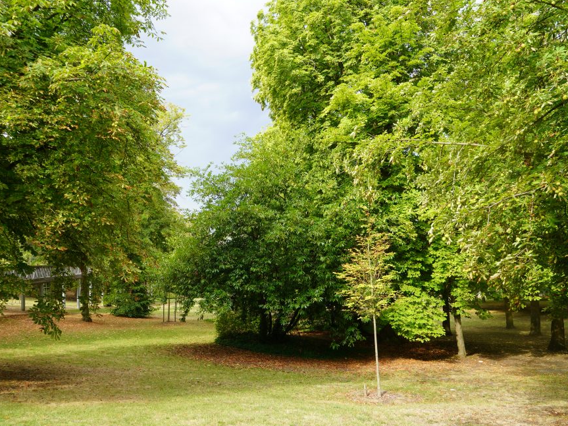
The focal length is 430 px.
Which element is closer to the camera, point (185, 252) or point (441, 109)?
point (441, 109)

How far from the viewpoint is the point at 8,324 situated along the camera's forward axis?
23533 mm

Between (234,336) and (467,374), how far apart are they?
10598 mm

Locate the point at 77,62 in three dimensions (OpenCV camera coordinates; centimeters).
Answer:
(-473, -345, 956)

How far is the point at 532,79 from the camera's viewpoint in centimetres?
722

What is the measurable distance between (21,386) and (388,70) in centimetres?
1777

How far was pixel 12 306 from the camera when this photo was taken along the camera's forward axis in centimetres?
3489

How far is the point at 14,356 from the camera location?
49.7 ft

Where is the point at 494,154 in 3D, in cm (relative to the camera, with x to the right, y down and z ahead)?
(360, -101, 783)

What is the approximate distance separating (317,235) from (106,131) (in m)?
9.62

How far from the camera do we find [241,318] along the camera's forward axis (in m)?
20.6

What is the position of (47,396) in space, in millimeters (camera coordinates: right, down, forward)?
(-5595, 4325, 9780)

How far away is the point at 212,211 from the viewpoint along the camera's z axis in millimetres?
19240

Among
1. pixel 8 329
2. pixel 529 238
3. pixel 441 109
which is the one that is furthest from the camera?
pixel 8 329

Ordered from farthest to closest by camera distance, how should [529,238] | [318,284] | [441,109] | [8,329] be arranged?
[8,329] → [318,284] → [441,109] → [529,238]

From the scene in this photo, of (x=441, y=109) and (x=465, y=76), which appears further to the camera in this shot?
(x=441, y=109)

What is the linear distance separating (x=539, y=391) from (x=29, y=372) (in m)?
15.3

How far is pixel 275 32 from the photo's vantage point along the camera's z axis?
21.8 meters

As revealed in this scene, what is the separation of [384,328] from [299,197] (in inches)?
361

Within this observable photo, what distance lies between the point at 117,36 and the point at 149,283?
17.2 metres

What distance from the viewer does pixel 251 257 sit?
58.7 ft

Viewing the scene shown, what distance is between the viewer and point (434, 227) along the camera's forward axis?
893 cm

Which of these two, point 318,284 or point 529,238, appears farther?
point 318,284
